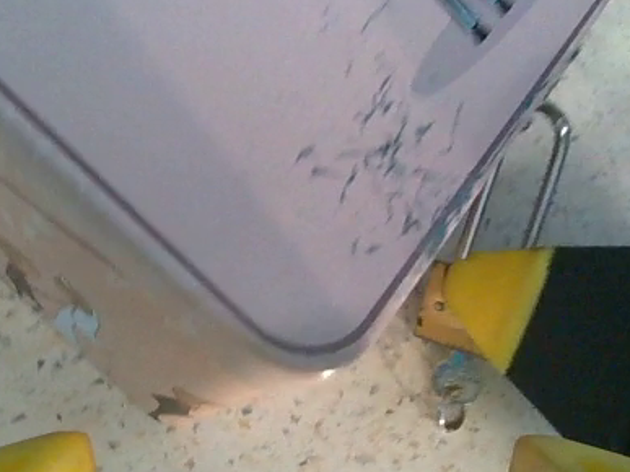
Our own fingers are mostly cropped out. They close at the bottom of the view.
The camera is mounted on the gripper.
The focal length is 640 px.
Along the gripper's pointing direction, the padlock at (433, 310) lies ahead of the fingertips by 0.103 m.
With respect to the gripper tips, the lateral displacement of the small key at (453, 388) is 0.050 m right.
The lateral move that lines the hand up with the padlock at (433, 310) is 0.042 m right.
